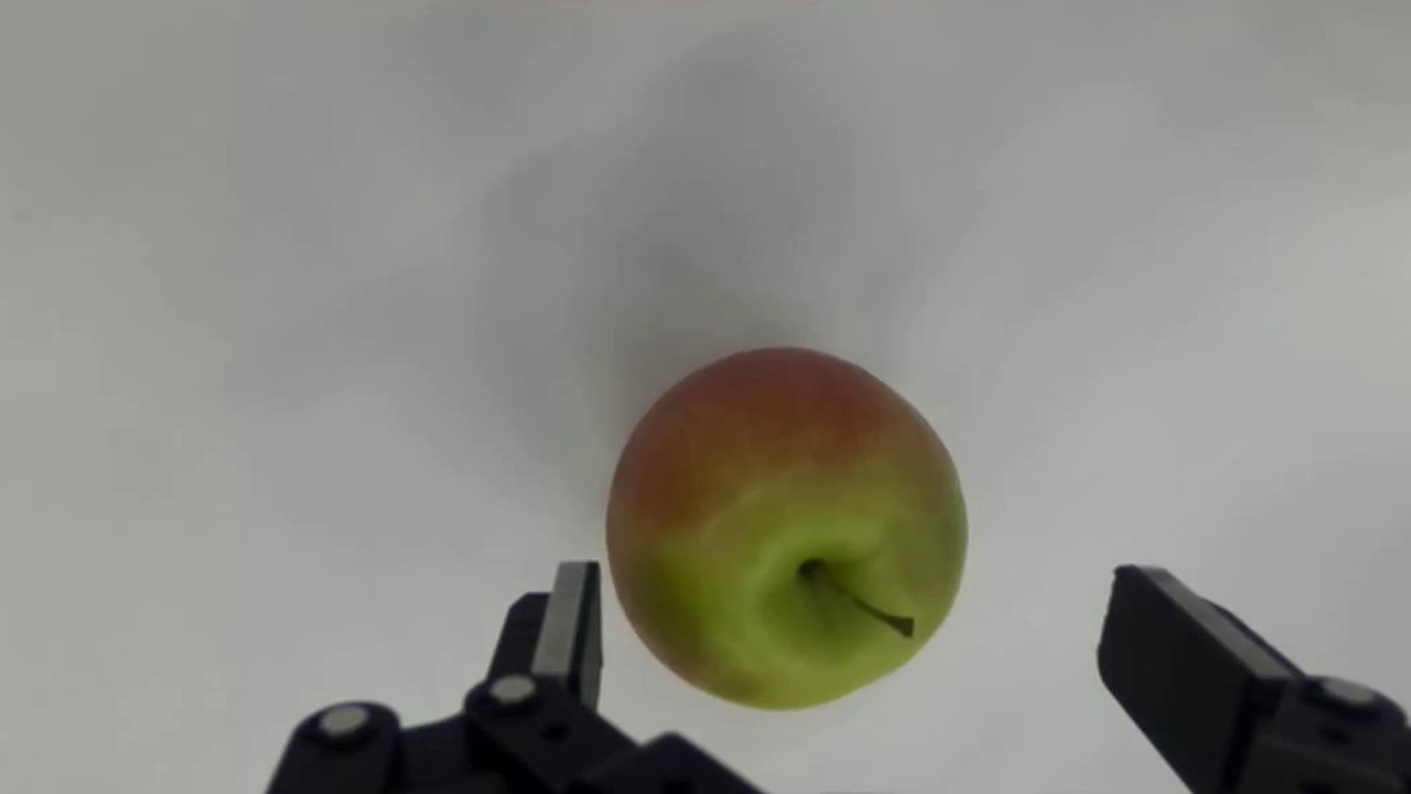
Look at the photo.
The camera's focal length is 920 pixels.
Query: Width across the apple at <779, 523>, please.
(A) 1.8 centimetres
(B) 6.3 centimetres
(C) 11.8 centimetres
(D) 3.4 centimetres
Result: (B) 6.3 centimetres
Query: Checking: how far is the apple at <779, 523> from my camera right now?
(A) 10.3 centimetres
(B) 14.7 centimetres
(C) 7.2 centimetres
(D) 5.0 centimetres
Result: (B) 14.7 centimetres
